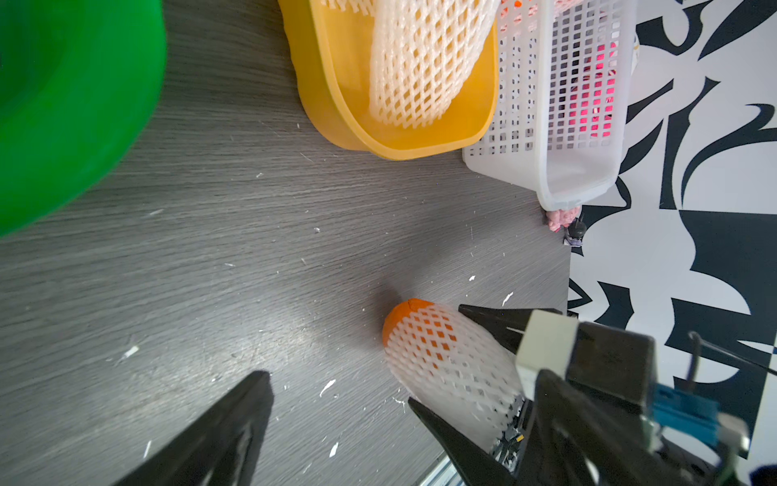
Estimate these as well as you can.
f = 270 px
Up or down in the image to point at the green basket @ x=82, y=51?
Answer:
up
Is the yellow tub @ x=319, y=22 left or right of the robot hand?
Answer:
left
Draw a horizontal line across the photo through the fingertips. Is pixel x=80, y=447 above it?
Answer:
no
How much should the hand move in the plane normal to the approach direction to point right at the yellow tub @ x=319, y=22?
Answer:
left 3.5 cm / up 11.3 cm
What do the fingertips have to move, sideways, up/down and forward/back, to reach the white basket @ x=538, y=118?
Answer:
right 10.9 cm / up 6.8 cm / forward 16.0 cm
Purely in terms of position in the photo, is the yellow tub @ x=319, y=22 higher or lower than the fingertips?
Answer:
higher
